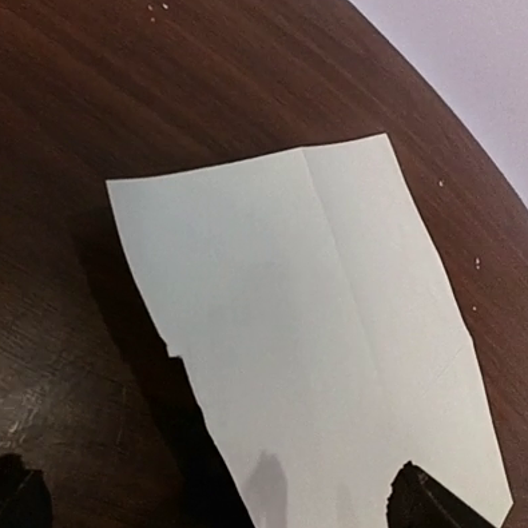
The paper located at <289, 270> — how much sideways and how much up or down to line up in meters?

Approximately 0.026 m to the right and 0.015 m up.

Estimate how far from the lens the paper located at <289, 270> is. Give it in meters.

I'd estimate 0.168 m.

